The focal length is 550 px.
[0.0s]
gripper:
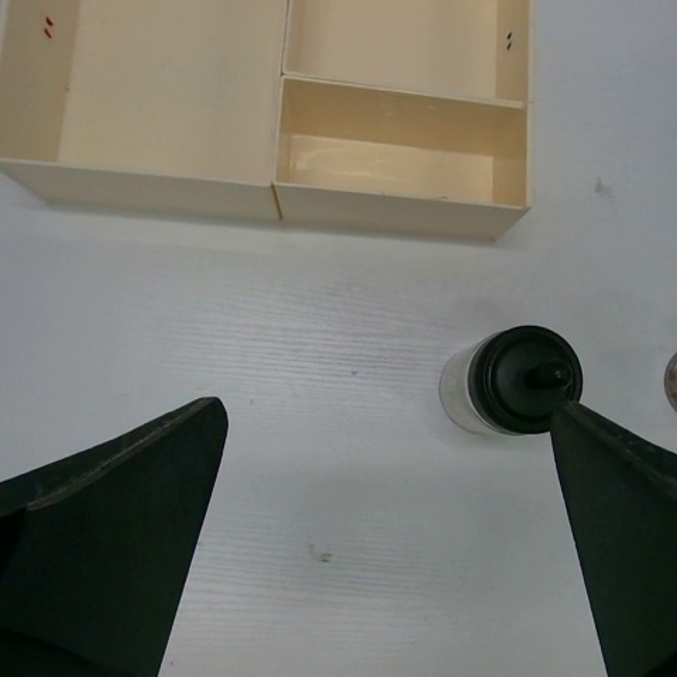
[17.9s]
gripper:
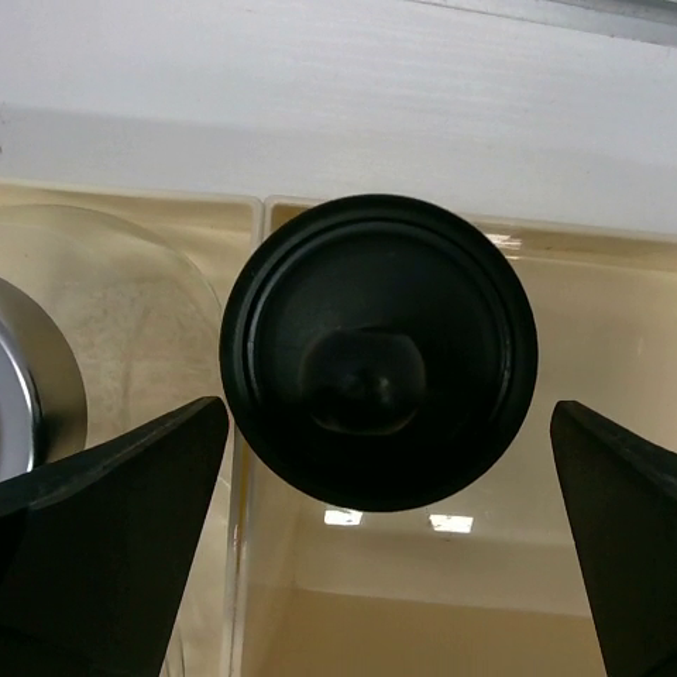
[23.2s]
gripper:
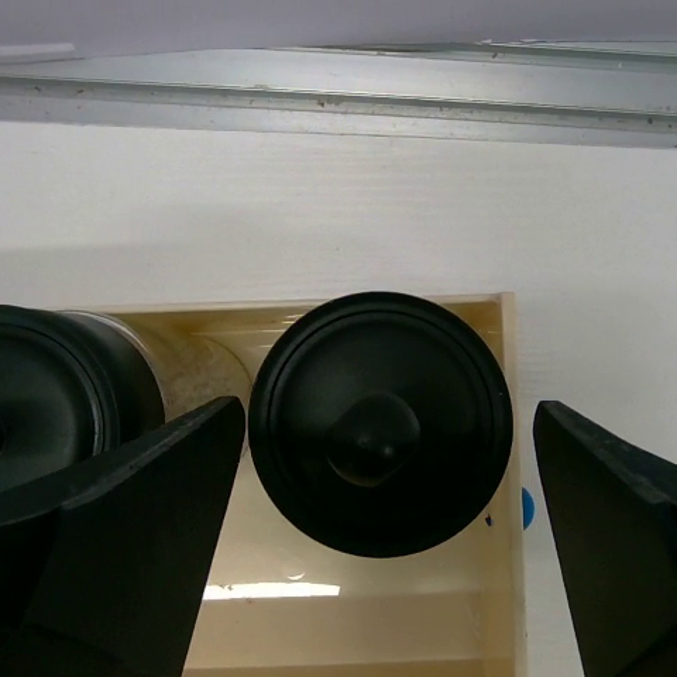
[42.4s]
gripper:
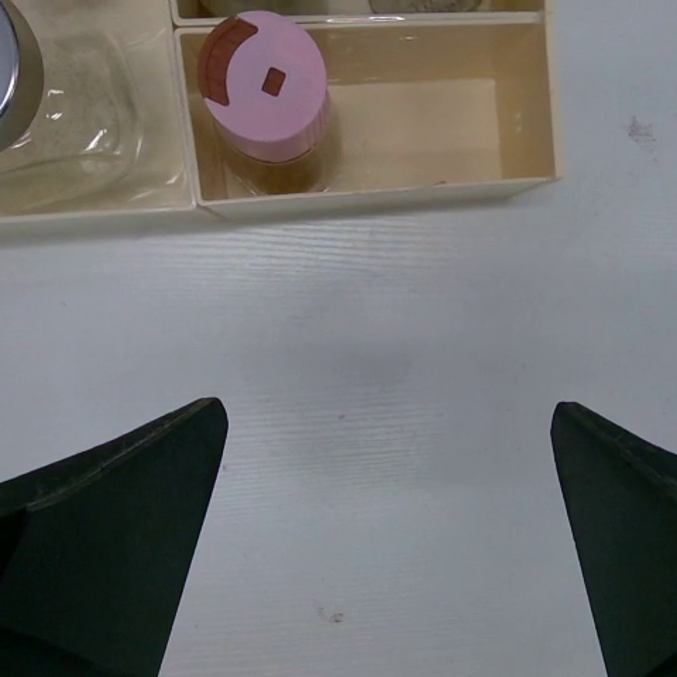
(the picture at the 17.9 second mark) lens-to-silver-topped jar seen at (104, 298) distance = 21 centimetres
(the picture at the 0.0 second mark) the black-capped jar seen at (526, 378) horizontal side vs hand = right
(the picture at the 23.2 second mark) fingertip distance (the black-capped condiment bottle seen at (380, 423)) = 6 centimetres
